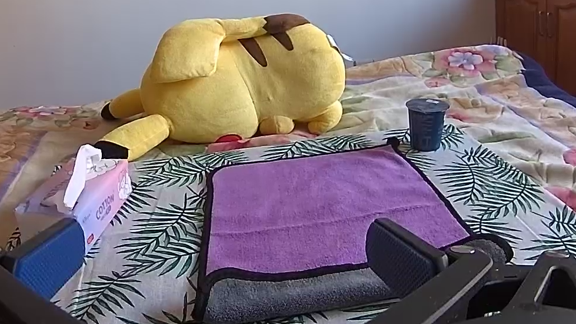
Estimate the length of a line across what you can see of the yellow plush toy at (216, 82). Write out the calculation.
Physical size ≈ 21.4 cm
Edges: (208, 18), (224, 135)
Apparent size = sqrt((224 - 208)^2 + (135 - 18)^2) = 118 px
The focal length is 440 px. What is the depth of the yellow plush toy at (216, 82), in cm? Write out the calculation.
Depth = focal length * physical size / apparent size = 440 * 21.4 / 118 = 79.8 cm
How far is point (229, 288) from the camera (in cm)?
35.2
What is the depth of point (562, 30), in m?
1.295
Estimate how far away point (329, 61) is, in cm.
77.9
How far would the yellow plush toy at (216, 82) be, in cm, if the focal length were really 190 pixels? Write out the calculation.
Depth = focal length * physical size / apparent size = 190 * 21.4 / 118 = 34.5 cm
